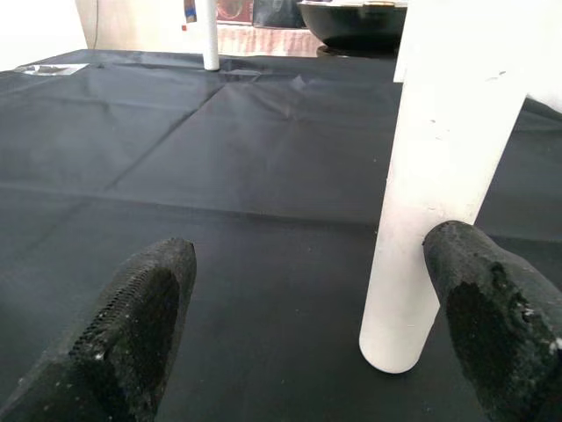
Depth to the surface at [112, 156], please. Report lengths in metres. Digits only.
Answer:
0.362
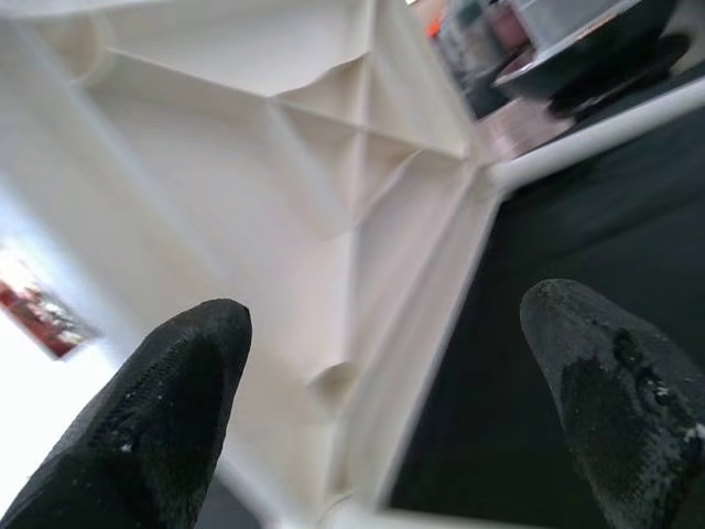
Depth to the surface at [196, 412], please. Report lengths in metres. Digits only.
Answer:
0.074
